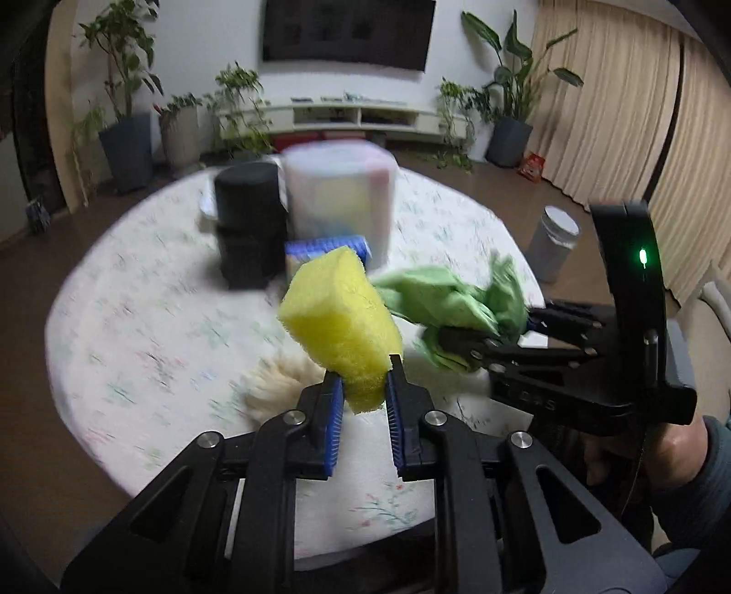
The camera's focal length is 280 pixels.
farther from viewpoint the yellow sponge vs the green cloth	green cloth
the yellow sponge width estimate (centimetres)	5.4
